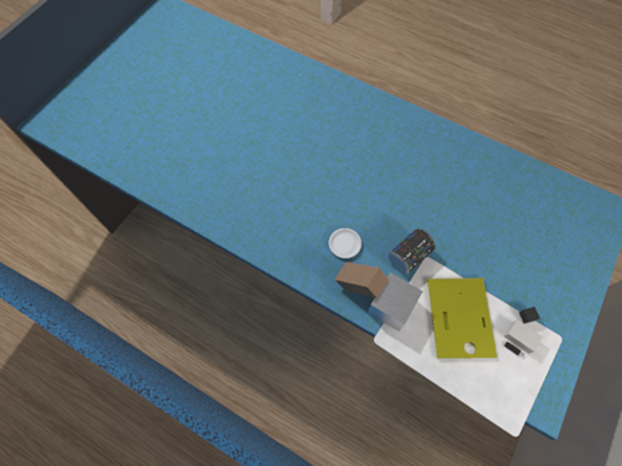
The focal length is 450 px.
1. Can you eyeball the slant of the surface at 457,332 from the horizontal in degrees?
Approximately 0 degrees
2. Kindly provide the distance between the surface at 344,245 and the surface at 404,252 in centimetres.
Approximately 17.2 cm
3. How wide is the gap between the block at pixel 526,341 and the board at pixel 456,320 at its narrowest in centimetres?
Approximately 2.8 cm
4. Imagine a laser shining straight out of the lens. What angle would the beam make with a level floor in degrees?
Approximately 65 degrees
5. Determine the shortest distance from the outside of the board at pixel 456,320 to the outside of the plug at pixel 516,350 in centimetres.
Approximately 2.4 cm
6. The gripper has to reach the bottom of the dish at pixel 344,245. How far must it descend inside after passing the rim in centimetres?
Approximately 1.0 cm
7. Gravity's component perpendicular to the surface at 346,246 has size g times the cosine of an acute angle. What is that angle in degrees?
Approximately 0 degrees
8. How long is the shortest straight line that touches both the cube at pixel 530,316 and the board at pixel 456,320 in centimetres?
Approximately 7.9 cm
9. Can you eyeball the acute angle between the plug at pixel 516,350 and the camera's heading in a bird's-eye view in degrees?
Approximately 52 degrees
